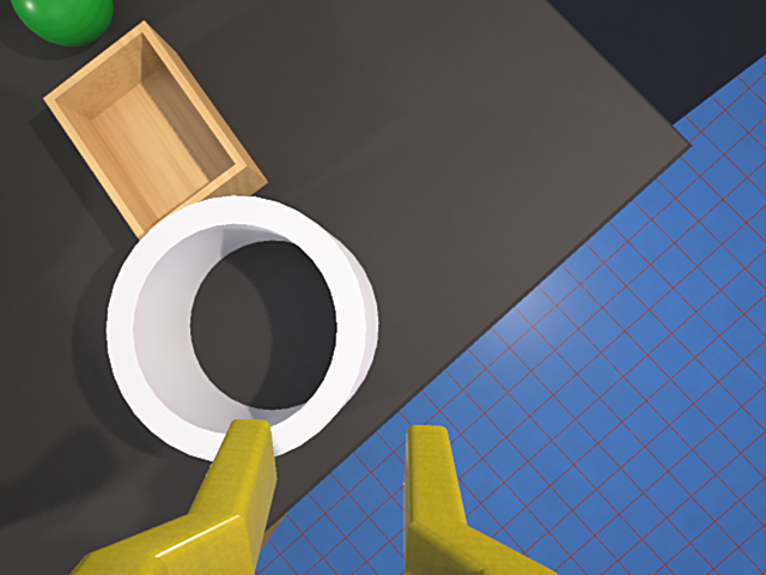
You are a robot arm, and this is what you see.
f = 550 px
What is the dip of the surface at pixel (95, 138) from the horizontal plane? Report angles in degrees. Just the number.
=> 90
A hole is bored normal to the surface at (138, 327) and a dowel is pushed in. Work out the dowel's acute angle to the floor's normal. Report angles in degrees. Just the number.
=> 88
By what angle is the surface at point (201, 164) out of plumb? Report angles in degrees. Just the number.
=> 90
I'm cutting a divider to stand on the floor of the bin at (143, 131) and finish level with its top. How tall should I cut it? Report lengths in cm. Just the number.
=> 2.5
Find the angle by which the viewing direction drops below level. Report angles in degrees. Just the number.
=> 85
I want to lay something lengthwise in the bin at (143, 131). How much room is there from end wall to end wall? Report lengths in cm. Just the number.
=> 6.9
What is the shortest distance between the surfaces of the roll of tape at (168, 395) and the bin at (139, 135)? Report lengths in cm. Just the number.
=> 0.6
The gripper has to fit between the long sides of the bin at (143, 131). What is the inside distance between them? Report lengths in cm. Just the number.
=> 4.7
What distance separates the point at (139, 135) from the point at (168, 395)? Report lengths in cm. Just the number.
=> 12.3
